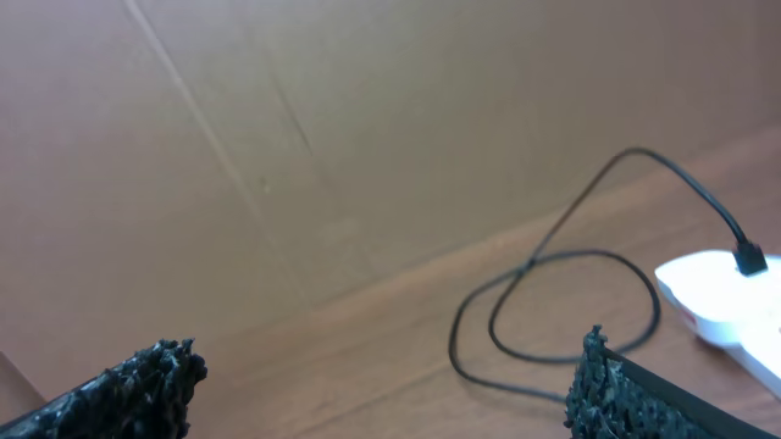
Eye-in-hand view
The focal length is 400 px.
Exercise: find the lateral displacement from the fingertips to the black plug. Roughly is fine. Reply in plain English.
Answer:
Should be 239 mm right.
